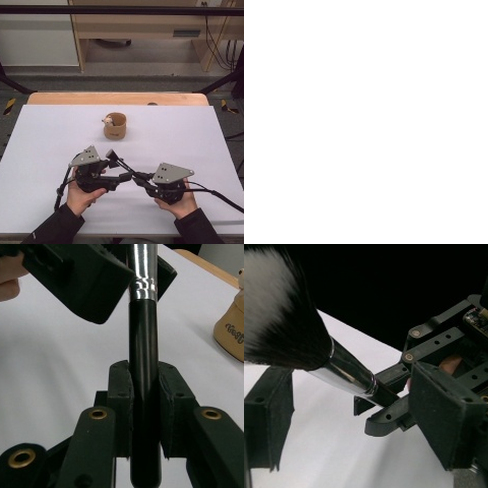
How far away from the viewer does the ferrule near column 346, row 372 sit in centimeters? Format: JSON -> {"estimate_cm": 7.7}
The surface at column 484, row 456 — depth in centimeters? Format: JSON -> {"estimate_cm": 7.6}
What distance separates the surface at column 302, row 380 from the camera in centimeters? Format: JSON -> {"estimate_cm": 30.1}
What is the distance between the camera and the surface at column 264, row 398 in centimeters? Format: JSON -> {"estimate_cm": 6.8}
